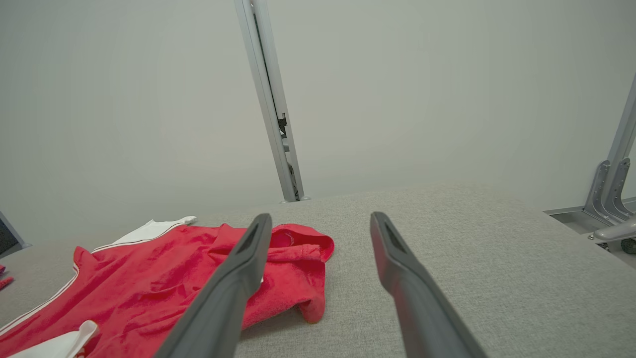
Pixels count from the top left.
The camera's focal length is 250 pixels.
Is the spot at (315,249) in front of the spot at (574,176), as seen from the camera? Yes
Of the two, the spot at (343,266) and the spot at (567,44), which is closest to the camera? The spot at (343,266)
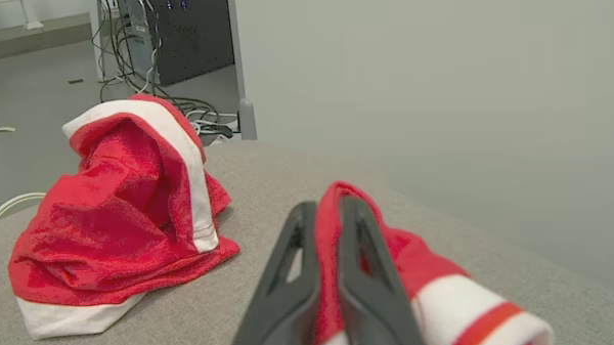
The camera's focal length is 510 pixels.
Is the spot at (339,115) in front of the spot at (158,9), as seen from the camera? Yes
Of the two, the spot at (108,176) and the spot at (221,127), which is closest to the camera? The spot at (108,176)
